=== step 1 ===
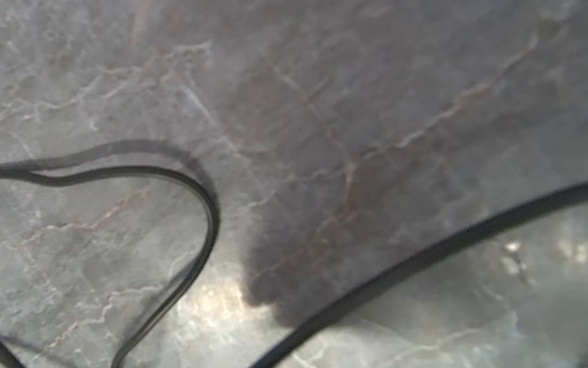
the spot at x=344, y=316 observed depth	10.6 cm
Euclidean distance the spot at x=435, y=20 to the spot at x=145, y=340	10.6 cm
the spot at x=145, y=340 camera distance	12.1 cm
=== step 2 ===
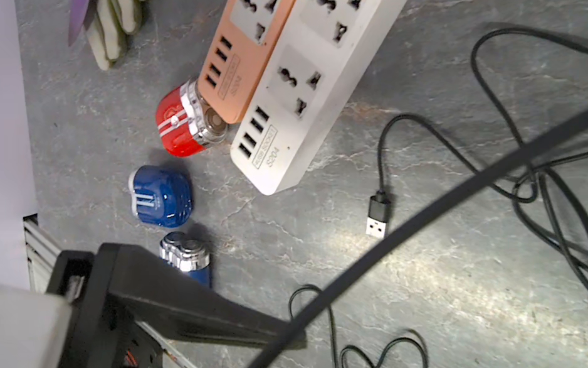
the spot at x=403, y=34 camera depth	25.7 cm
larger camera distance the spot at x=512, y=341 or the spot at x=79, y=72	The spot at x=79, y=72
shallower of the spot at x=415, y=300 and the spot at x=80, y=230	The spot at x=415, y=300
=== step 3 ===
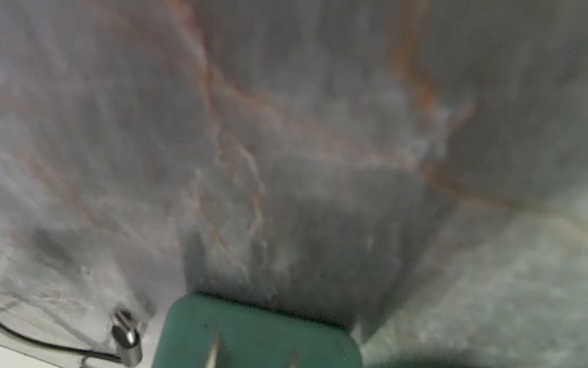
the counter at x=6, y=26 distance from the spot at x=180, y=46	2.1 cm
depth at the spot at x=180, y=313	8.7 cm
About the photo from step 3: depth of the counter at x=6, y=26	4.2 cm
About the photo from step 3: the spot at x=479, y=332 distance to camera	8.7 cm
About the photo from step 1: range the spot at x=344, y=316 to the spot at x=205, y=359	4.3 cm
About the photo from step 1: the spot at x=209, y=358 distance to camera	11.9 cm
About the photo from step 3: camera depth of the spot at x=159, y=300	10.9 cm
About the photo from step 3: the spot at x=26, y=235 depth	8.9 cm
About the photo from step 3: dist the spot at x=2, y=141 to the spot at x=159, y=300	6.1 cm
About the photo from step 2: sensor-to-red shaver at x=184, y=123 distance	33.5 cm
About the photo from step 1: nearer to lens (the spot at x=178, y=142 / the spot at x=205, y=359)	The spot at x=178, y=142
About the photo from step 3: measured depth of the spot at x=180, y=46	4.2 cm
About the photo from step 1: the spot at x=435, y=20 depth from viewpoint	8.0 cm
